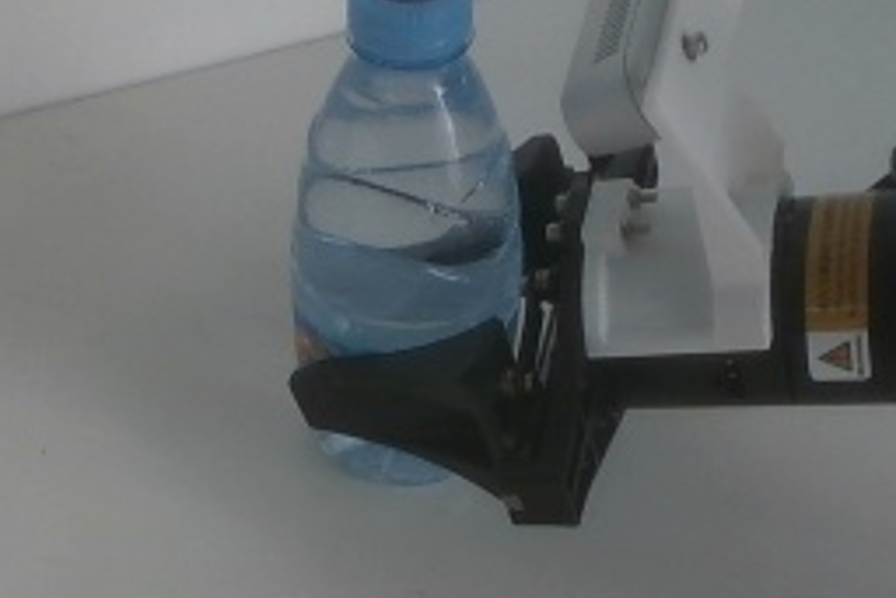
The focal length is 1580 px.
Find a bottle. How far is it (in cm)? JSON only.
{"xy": [404, 236], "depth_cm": 41.0}
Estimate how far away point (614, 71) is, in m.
0.360
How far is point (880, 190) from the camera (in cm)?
40.0
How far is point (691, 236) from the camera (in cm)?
39.7
